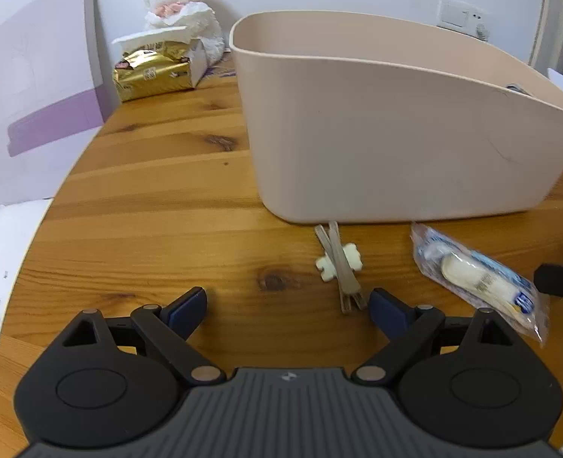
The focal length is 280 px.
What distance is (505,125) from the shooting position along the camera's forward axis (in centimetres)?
10.8

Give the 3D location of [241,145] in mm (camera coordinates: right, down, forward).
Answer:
(-40, -81, 265)

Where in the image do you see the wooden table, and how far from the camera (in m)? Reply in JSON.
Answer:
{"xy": [156, 212], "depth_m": 0.211}

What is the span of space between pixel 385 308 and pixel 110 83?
0.711m

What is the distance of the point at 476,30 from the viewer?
0.454m

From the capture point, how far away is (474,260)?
14.9 cm

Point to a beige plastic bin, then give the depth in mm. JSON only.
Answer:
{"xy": [383, 128], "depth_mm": 119}

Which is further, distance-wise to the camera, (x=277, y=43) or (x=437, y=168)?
(x=277, y=43)

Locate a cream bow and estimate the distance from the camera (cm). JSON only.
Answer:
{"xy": [341, 266], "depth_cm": 16.8}

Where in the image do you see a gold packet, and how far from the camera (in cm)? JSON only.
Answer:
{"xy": [152, 74], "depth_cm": 34.3}

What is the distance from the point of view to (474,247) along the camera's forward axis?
6.99 inches

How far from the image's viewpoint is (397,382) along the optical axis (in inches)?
2.38

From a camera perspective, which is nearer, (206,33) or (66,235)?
(66,235)

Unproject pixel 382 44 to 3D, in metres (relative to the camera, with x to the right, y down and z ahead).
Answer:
(0.109, -0.202, 0.245)

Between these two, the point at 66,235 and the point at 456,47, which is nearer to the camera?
the point at 66,235

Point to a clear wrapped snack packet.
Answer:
(481, 275)

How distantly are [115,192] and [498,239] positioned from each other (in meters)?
0.340

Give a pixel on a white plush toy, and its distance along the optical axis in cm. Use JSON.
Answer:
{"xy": [183, 12], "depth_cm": 34.7}

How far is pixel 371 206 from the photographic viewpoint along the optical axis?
169 millimetres

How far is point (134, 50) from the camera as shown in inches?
13.30

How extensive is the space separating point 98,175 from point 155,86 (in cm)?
19.4

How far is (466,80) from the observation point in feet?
0.298

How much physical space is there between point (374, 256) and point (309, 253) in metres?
0.043
